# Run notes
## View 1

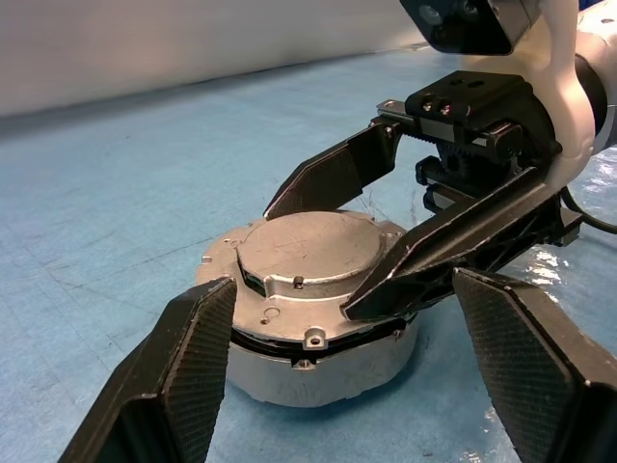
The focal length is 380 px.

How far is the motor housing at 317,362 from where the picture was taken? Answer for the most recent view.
12.2 centimeters
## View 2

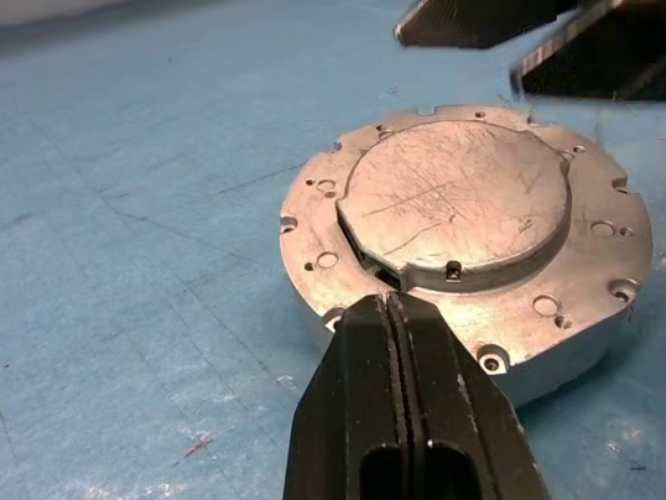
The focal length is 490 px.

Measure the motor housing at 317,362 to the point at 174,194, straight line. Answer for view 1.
23.1 centimeters
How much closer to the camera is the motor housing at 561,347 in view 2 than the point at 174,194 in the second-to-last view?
20.9 centimeters
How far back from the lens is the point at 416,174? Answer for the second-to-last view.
18.4 centimeters
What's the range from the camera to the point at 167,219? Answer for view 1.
28.0 centimeters
